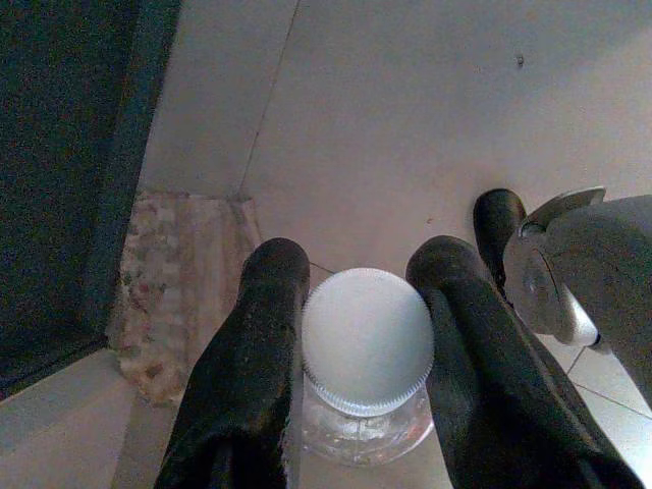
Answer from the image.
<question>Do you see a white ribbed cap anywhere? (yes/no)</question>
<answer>Yes.</answer>
